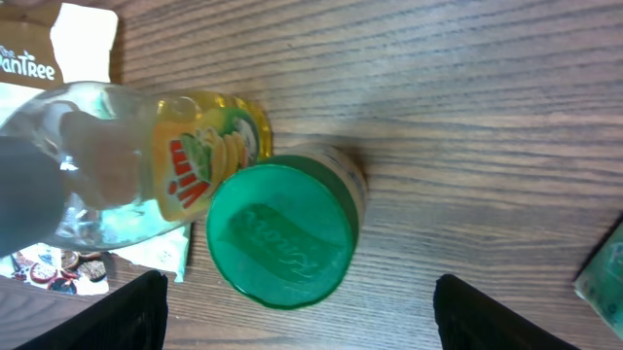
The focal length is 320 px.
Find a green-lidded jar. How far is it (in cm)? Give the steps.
Position in the image: (288, 207)
Opposite edges: (262, 162), (324, 297)
Size in the image = √((324 - 262)² + (297 - 162)²) = 149 px
Real size ≈ 6.2 cm
Depth = focal length × real size / size in the image = 320 × 6.2 / 149 = 13.3 cm
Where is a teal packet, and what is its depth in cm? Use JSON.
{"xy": [598, 283], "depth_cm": 16.6}
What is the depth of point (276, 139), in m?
0.213
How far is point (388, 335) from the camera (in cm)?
21.8
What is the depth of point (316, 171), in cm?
13.3
